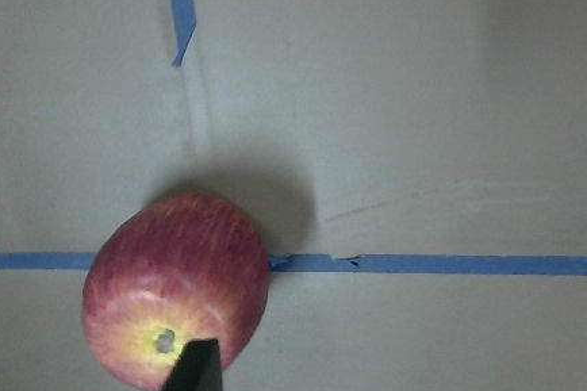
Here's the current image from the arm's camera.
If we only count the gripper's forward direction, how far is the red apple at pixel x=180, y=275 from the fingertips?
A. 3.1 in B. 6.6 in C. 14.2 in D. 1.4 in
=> A. 3.1 in
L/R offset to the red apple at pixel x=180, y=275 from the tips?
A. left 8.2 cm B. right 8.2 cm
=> A. left 8.2 cm
